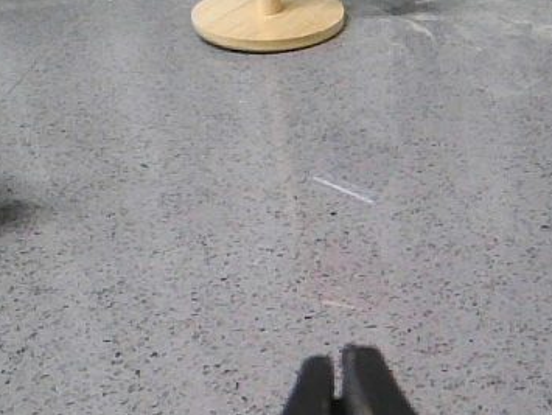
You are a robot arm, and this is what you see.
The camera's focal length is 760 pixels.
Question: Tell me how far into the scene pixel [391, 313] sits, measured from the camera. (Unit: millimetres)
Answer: 329mm

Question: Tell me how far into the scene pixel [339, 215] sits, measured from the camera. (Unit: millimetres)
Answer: 396mm

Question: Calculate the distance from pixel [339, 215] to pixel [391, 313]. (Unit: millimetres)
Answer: 81mm

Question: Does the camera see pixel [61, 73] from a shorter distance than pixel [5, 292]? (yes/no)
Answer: No

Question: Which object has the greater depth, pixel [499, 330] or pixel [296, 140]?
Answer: Pixel [296, 140]

